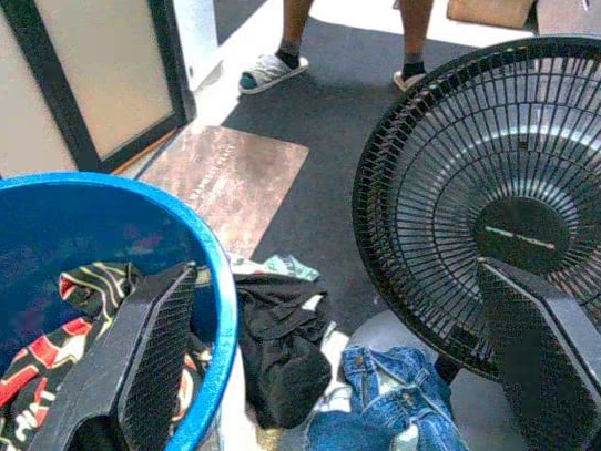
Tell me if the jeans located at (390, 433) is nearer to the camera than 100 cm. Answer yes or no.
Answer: Yes
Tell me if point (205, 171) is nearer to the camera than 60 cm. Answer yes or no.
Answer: No
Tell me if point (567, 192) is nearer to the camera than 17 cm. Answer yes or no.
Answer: No
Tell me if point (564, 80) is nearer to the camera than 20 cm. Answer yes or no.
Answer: No
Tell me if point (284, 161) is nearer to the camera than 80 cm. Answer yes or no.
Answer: No
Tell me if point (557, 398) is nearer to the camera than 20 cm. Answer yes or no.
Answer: Yes
